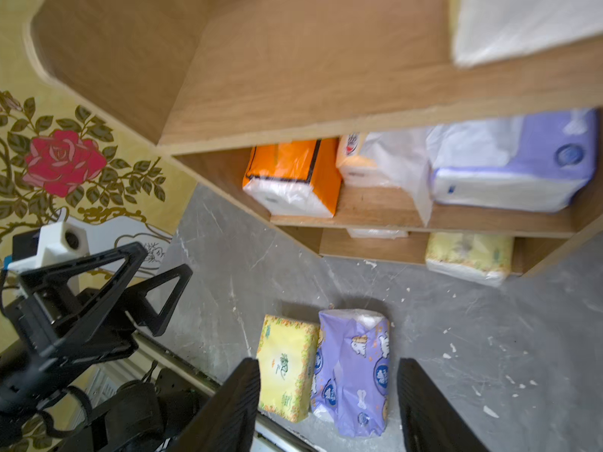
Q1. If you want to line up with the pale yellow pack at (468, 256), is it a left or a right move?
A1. right

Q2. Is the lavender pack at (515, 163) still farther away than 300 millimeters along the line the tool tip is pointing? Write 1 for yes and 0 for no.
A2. 0

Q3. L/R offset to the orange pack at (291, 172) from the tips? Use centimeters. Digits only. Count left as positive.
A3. 3.3

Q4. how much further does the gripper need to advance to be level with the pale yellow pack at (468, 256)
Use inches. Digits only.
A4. 8.1

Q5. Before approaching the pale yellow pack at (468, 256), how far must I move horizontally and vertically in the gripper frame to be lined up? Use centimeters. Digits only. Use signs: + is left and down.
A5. (-17.6, 8.4)

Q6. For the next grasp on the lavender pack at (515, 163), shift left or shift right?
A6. right

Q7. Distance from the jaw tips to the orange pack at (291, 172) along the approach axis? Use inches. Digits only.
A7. 6.9

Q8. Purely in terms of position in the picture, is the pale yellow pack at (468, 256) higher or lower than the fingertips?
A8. higher

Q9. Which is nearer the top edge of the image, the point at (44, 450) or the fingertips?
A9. the fingertips

